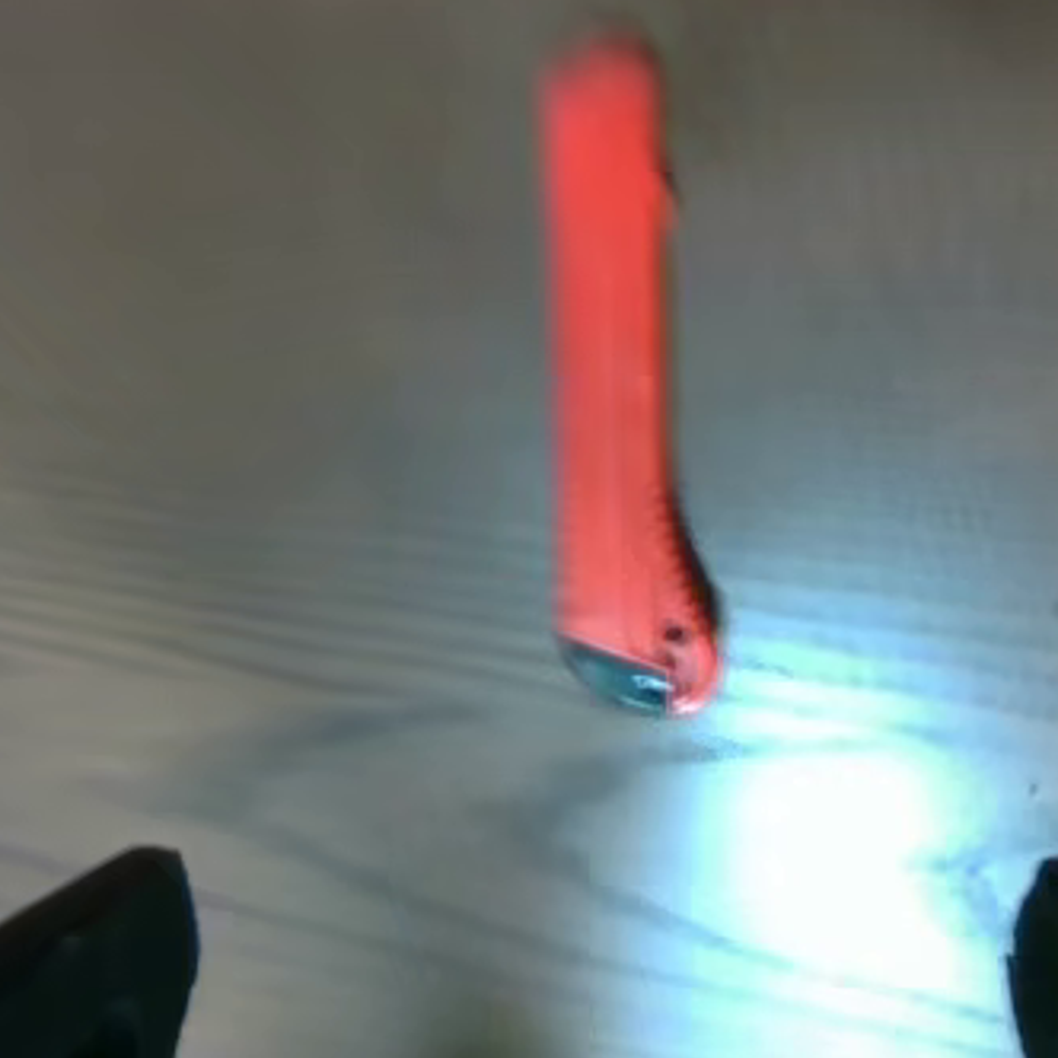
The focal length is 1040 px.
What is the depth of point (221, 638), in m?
0.282
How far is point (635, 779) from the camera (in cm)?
27.1
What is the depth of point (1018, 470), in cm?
23.0
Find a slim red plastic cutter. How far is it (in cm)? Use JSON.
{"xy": [635, 607], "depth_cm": 24.0}
